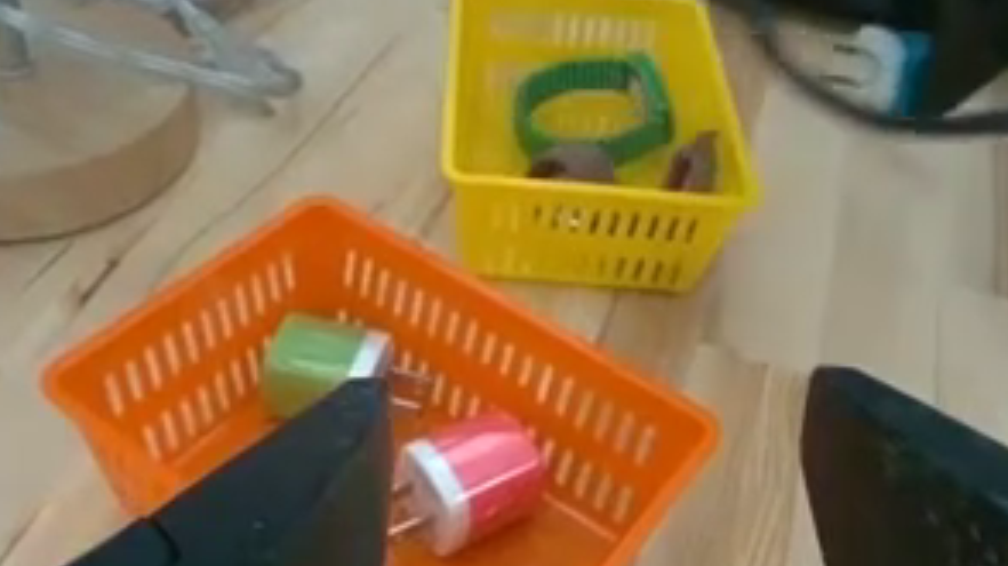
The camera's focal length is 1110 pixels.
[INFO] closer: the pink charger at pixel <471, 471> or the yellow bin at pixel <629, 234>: The pink charger
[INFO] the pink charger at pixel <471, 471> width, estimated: 0.041 metres
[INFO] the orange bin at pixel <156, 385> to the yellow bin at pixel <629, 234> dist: 0.174 metres
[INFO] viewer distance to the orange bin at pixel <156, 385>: 0.326 metres
